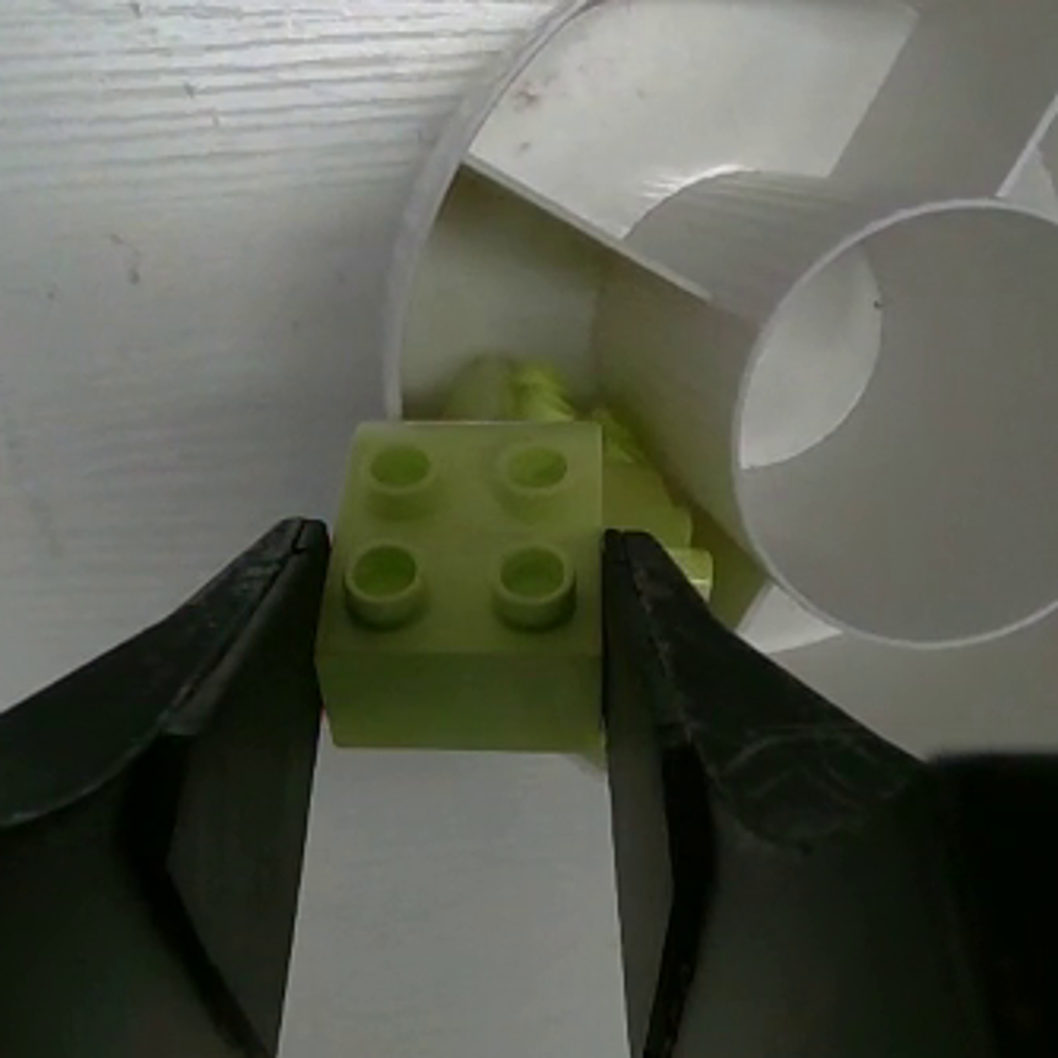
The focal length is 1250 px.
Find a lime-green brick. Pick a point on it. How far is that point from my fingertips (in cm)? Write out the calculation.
Where the fingertips would meet: pixel (466, 551), depth ~ 14.9 cm
Lime-green brick: pixel (460, 587), depth ~ 13.8 cm
Ahead = object depth - fingertip depth = 13.8 - 14.9 = -1.1 cm
Right of the fingertips ~ 0.0 cm
Down from the fingertips ~ 0.3 cm
Straight-line distance = sqrt(ahead**2 + right**2 + down**2) = sqrt((-1.1)**2 + 0.0**2 + 0.3**2) = 1.1 cm
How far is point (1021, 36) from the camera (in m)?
0.199
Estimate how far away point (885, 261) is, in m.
0.243
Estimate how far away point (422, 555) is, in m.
0.137
